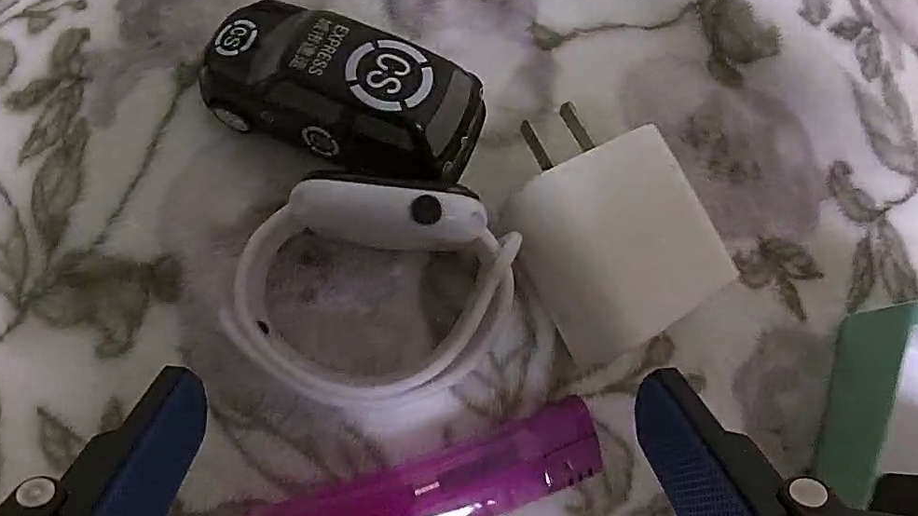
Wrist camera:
Q: how wide the black toy car at (328, 83) is? Answer in cm.
A: 3.3 cm.
Q: Any idea how wide the white watch at (334, 205) is? Answer in cm.
A: 5.7 cm.
